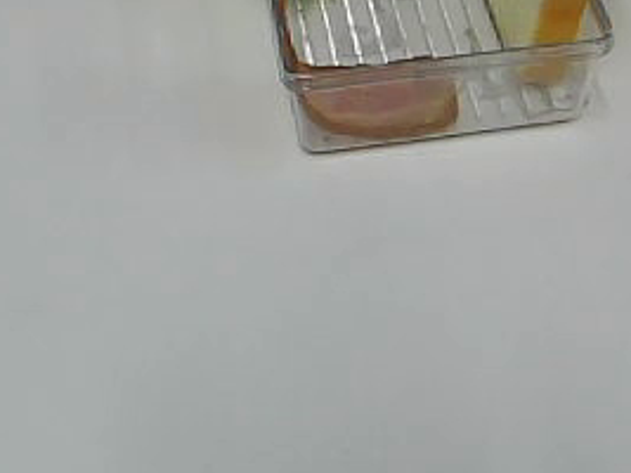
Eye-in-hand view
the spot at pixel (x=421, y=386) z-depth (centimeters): 41
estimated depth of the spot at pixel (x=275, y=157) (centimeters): 48
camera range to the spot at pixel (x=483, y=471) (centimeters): 39
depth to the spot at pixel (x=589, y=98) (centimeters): 50
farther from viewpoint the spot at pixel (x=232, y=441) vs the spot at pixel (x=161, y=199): spot at pixel (x=161, y=199)
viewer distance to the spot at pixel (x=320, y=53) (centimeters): 52
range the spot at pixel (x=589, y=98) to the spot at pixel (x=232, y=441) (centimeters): 22
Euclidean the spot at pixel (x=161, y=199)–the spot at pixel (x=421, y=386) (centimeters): 13
